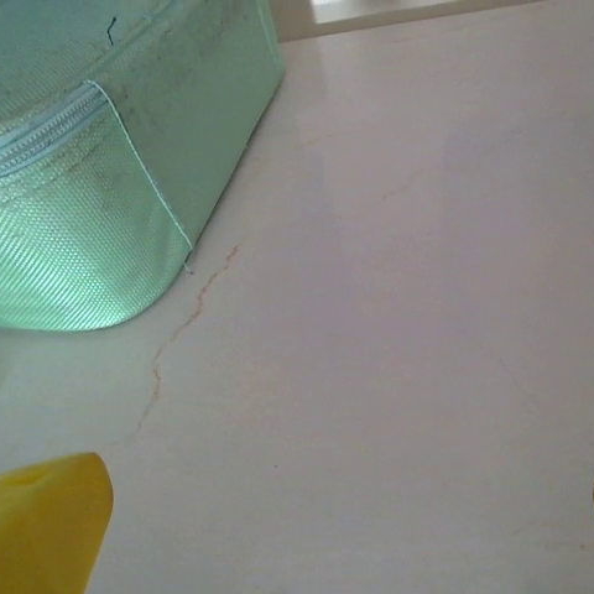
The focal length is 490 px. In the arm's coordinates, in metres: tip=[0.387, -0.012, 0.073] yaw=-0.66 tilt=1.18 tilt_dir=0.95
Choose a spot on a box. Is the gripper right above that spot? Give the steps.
Box: pixel (69, 161)
Spot straight below the gripper: (376, 558)
Offset right in the picture: about -0.100 m
Offset up in the picture: about 0.117 m
Picture right, in the arm's axes = (cos(yaw), sin(yaw)) = (cos(-0.66), sin(-0.66)) = (0.790, -0.613)
Picture up, in the arm's axes = (-sin(yaw), cos(yaw)) = (0.613, 0.790)
Move = offset right * picture right + offset up * picture up = -0.100 * (0.790, -0.613) + 0.117 * (0.613, 0.790) = (-0.007, 0.154) m
New position = tip + move = (0.387, -0.012) + (-0.007, 0.154) = (0.380, 0.142) m
Distance to move = sqrt((-0.007)^2 + 0.154^2) = 0.154 m
Lined up (within 0.02 m)? 0.154 >= 0.02, so no
